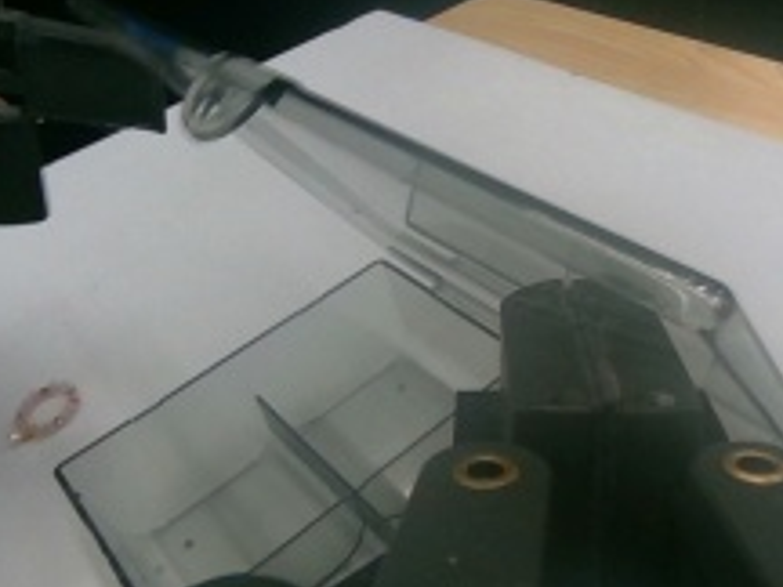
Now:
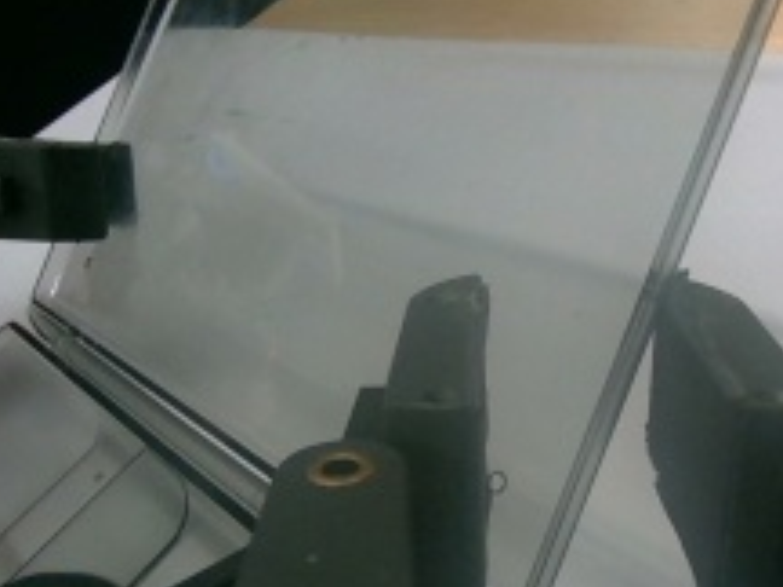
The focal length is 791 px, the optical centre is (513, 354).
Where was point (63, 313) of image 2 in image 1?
[430, 265]
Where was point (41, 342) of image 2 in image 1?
[419, 284]
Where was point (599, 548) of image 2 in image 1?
out of view
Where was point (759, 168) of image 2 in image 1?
out of view
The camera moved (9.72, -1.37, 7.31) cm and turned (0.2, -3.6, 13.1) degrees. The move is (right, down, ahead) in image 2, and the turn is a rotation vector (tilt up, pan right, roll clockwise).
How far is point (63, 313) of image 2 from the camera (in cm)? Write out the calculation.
Match in image 1: (430, 265)
Lens distortion: small
Without the rotation = (430, 265) rotated by (-0.2, 3.6, -13.1) degrees = (462, 284)
Parallax in x = 462 - 63 = 399 px
Pixels from centre = 462 - 513 = -51 px
Depth = (focal length * move right - pixels from centre * move ahead) / parallax = (791 * 9.72 - (-51) * 7.31) / 399 = (7688.52 - (-372.81)) / 399 = 8061.33 / 399 = 20.2 cm
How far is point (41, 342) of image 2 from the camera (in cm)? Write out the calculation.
Match in image 1: (419, 284)
Lens distortion: small
Without the rotation = (419, 284) rotated by (-0.2, 3.6, -13.1) degrees = (456, 305)
Parallax in x = 456 - 41 = 415 px
Pixels from centre = 456 - 513 = -57 px
Depth = (focal length * move right - pixels from centre * move ahead) / parallax = (791 * 9.72 - (-57) * 7.31) / 415 = (7688.52 - (-416.67)) / 415 = 8105.19 / 415 = 19.5 cm
